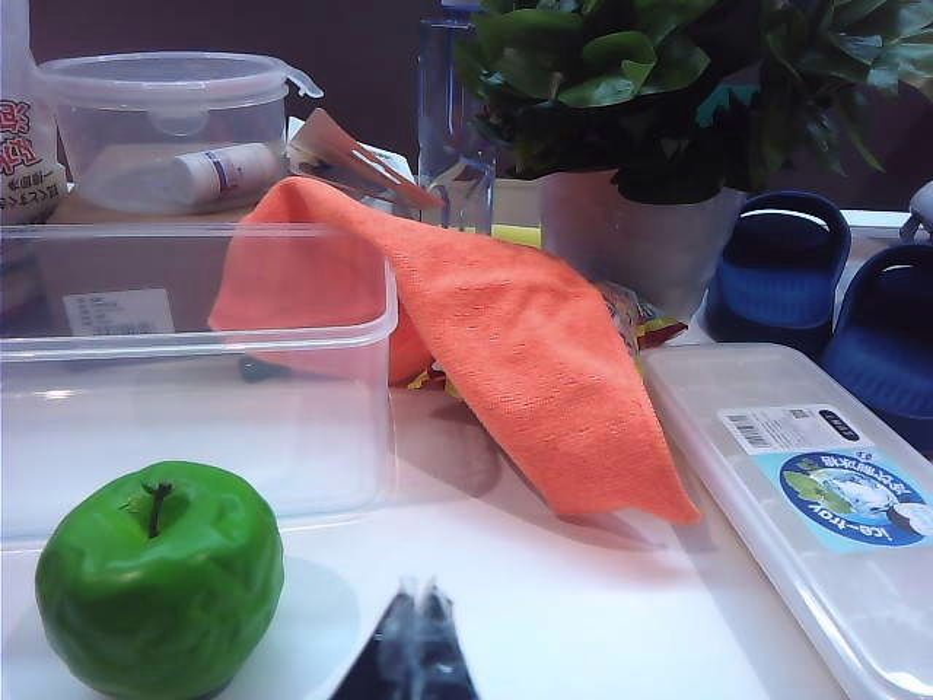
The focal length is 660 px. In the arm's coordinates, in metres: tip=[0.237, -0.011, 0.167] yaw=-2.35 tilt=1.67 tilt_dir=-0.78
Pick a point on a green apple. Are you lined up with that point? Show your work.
Green apple: at (156, 576)
Where the gripper would land if lowered vertically: below the image
Error right in the image ≈ -0.094 m
Error up in the image ≈ 0.083 m
Image right, in the arm's axes = (cos(yaw), sin(yaw)) = (cos(-2.35), sin(-2.35)) = (-0.703, -0.711)
Image up, in the arm's axes = (-sin(yaw), cos(yaw)) = (0.711, -0.703)
Move = error right × image right + error up × image up = -0.094 × (-0.703, -0.711) + 0.083 × (0.711, -0.703) = (0.125, 0.008) m
Target = tip + move = (0.237, -0.011) + (0.125, 0.008) = (0.362, -0.003) m
Distance to move = √(0.125² + 0.008²) = 0.125 m
Lined up (within 0.02 m)? 0.125 ≥ 0.02, so no
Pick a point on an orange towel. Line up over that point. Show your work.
Orange towel: at (524, 350)
Where the gripper would land if lowered vertically: below the image
Error right in the image ≈ 0.027 m
Error up in the image ≈ 0.226 m
Image right, in the arm's axes = (cos(yaw), sin(yaw)) = (cos(-2.35), sin(-2.35)) = (-0.703, -0.711)
Image up, in the arm's axes = (-sin(yaw), cos(yaw)) = (0.711, -0.703)
Move = error right × image right + error up × image up = 0.027 × (-0.703, -0.711) + 0.226 × (0.711, -0.703) = (0.142, -0.178) m
Target = tip + move = (0.237, -0.011) + (0.142, -0.178) = (0.379, -0.189) m
Distance to move = √(0.142² + (-0.178)²) = 0.228 m
Lined up to begin with (within 0.02 m)? 0.228 ≥ 0.02, so no
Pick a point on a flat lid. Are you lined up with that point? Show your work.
Flat lid: at (817, 496)
Where the gripper would land if lowered vertically: below the image
Error right in the image ≈ 0.160 m
Error up in the image ≈ 0.180 m
Image right, in the arm's axes = (cos(yaw), sin(yaw)) = (cos(-2.35), sin(-2.35)) = (-0.703, -0.711)
Image up, in the arm's axes = (-sin(yaw), cos(yaw)) = (0.711, -0.703)
Move = error right × image right + error up × image up = 0.160 × (-0.703, -0.711) + 0.180 × (0.711, -0.703) = (0.015, -0.240) m
Target = tip + move = (0.237, -0.011) + (0.015, -0.240) = (0.252, -0.251) m
Distance to move = √(0.015² + (-0.240)²) = 0.240 m
Lined up (within 0.02 m)? 0.240 ≥ 0.02, so no
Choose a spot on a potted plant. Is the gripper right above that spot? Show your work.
Potted plant: at (658, 88)
Where the gripper would land if lowered vertically: below the image
Error right in the image ≈ 0.092 m
Error up in the image ≈ 0.277 m
Image right, in the arm's axes = (cos(yaw), sin(yaw)) = (cos(-2.35), sin(-2.35)) = (-0.703, -0.711)
Image up, in the arm's axes = (-sin(yaw), cos(yaw)) = (0.711, -0.703)
Move = error right × image right + error up × image up = 0.092 × (-0.703, -0.711) + 0.277 × (0.711, -0.703) = (0.132, -0.260) m
Target = tip + move = (0.237, -0.011) + (0.132, -0.260) = (0.369, -0.271) m
Distance to move = √(0.132² + (-0.260)²) = 0.292 m
Lined up (within 0.02 m)? 0.292 ≥ 0.02, so no
